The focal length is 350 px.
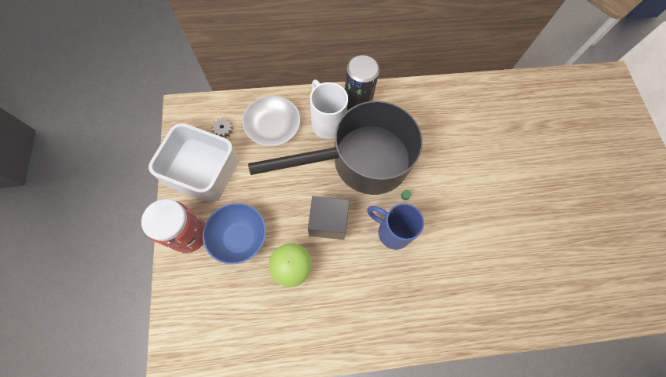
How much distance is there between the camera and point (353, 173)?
0.659 m

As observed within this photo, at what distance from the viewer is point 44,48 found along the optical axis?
1.950 meters

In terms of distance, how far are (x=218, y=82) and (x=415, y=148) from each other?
2.789 ft

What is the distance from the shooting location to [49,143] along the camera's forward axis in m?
1.754

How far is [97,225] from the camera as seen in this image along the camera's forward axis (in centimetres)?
162.1

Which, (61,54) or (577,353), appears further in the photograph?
(61,54)

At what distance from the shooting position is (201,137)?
0.726m

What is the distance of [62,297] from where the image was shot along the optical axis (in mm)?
1509

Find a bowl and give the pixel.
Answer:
[271, 120]

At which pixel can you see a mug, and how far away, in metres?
(399,223), 0.709 metres

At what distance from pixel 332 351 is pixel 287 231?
0.238 metres

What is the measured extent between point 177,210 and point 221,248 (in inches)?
5.10

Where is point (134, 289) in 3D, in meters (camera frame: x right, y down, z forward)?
(-0.871, 0.443, 1.529)

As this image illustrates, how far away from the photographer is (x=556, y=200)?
74.1cm

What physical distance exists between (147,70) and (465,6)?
1.673 meters

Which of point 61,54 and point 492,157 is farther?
point 61,54

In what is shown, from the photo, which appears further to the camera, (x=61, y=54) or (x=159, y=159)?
(x=61, y=54)

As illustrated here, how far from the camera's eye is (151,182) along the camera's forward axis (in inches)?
66.90

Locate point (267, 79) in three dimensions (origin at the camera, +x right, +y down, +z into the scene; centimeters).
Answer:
(-23.8, -39.5, 126.6)

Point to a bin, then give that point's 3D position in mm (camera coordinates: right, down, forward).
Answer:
(195,162), at (-294, -56, 743)
